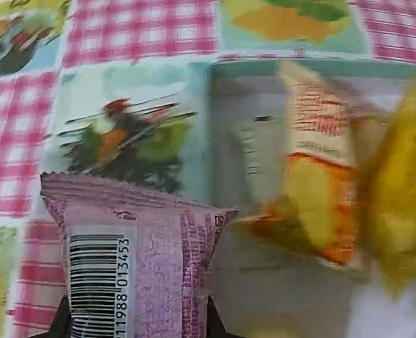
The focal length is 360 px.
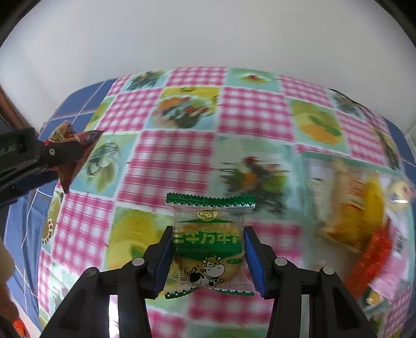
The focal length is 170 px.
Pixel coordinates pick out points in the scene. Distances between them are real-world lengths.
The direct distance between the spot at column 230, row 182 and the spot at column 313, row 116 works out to 212 mm.
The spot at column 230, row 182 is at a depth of 207 mm.
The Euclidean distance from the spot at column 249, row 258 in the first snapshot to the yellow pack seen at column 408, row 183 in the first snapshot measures 98 mm.
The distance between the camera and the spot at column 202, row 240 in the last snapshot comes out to 95 mm.
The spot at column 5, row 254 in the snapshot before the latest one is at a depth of 210 mm.
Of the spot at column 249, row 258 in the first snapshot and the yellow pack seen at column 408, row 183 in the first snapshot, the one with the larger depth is the spot at column 249, row 258 in the first snapshot.
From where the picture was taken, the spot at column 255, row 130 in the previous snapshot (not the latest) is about 235 mm away.
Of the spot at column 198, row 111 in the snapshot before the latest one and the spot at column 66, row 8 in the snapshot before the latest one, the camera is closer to the spot at column 198, row 111 in the snapshot before the latest one.
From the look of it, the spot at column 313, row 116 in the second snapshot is 256 mm from the camera.
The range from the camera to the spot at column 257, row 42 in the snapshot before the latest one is 270 mm.
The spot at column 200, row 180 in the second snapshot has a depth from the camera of 210 mm.
